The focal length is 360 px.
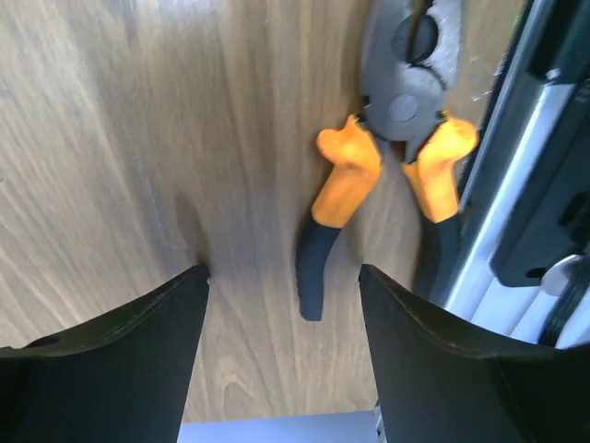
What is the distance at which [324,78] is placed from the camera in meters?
0.107

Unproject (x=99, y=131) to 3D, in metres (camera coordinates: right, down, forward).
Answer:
(-0.062, -0.029, 0.111)

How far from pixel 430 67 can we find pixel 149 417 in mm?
117

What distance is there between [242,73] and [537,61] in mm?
88

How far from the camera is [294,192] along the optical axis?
0.132 meters

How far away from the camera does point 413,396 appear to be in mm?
80

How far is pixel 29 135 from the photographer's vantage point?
11.0cm

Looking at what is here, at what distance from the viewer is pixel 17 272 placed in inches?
5.82

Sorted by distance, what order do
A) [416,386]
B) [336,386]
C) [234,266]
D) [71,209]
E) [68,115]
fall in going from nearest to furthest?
[416,386]
[68,115]
[71,209]
[234,266]
[336,386]

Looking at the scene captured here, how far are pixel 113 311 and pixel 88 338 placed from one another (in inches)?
0.80

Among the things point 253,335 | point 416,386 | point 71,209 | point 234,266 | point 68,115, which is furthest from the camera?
point 253,335

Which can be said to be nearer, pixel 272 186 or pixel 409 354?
pixel 409 354

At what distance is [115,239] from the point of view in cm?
14.0

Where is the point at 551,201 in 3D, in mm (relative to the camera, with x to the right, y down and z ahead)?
(97, -9, 136)

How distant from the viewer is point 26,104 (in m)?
0.104

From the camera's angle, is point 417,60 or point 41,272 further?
point 41,272

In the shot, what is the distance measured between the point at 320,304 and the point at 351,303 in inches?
0.83

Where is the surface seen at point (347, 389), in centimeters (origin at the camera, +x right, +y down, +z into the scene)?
(3.3, 10.9, 24.0)

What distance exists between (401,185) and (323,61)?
0.177 feet

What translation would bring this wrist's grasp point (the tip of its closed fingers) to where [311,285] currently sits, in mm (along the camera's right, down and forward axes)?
(12, 7, 6)

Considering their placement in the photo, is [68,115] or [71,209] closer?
[68,115]

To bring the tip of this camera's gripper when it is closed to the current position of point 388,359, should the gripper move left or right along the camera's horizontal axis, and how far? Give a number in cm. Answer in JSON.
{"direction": "right", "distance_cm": 3.2}

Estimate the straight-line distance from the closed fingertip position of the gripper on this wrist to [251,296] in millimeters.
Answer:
28

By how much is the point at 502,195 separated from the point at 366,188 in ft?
0.197

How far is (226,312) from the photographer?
0.175 metres

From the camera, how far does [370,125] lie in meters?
0.106

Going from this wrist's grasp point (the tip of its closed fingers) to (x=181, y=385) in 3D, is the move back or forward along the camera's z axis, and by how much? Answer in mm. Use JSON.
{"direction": "back", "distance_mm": 34}
